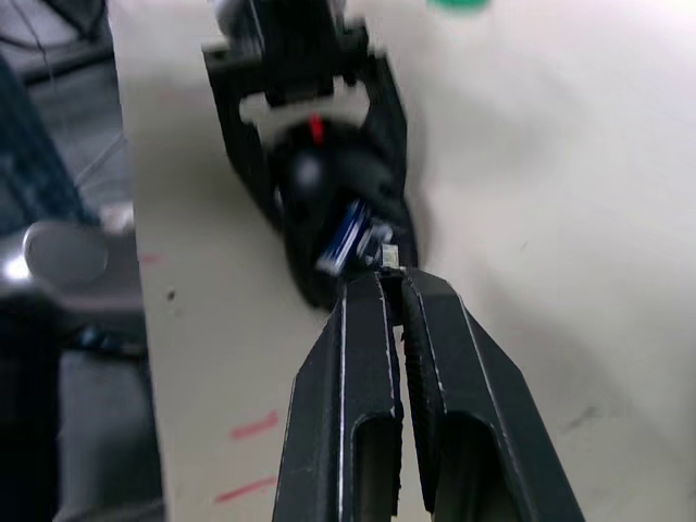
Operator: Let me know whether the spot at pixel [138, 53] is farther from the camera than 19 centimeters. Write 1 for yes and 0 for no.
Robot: 1
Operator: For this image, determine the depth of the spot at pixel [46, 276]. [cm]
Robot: 33.8 centimeters, roughly.
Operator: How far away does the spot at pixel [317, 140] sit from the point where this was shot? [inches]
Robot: Roughly 7.8 inches from the viewpoint.
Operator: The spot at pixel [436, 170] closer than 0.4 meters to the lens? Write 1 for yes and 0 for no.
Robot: 1
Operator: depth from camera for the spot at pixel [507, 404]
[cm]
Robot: The depth is 6.1 centimeters.
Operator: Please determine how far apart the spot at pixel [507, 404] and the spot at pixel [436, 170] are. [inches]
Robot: About 7.3 inches, straight-line.
